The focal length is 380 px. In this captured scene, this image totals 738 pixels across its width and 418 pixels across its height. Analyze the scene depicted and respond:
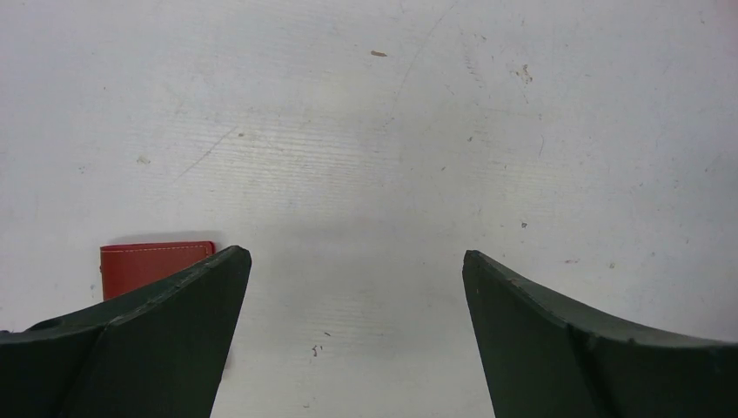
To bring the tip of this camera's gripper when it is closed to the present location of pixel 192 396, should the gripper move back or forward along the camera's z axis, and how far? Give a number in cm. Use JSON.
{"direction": "back", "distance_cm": 4.6}

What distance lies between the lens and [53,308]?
266mm

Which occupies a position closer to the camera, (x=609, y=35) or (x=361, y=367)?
(x=361, y=367)

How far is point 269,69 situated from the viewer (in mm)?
285

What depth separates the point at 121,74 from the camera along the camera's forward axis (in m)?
0.269

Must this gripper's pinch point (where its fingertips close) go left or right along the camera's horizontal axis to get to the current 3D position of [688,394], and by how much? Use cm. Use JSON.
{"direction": "right", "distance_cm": 4.7}

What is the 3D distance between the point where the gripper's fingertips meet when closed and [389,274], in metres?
0.159

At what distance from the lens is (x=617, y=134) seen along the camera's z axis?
0.333 m

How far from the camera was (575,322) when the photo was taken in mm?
77

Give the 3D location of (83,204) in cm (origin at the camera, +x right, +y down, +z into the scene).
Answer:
(-20.3, -0.7, 26.7)

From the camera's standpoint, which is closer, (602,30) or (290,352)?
(290,352)

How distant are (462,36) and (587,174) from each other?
0.162 metres

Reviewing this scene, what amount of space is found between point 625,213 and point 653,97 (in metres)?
0.108

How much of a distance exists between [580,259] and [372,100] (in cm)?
22.8

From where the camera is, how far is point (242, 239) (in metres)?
0.285

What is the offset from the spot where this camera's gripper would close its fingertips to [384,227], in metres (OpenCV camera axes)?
(0.019, -0.006, 0.152)

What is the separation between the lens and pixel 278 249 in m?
0.289

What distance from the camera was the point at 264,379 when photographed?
290mm

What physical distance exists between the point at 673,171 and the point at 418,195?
244 millimetres

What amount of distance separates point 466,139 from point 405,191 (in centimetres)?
6.7

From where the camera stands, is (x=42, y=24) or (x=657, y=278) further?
(x=657, y=278)

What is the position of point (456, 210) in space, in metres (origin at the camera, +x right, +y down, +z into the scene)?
(0.074, -0.003, 0.311)

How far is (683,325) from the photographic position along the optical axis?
0.348 metres

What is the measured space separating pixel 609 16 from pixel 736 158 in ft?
0.602

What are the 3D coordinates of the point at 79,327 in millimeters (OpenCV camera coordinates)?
(-54, 21, 70)
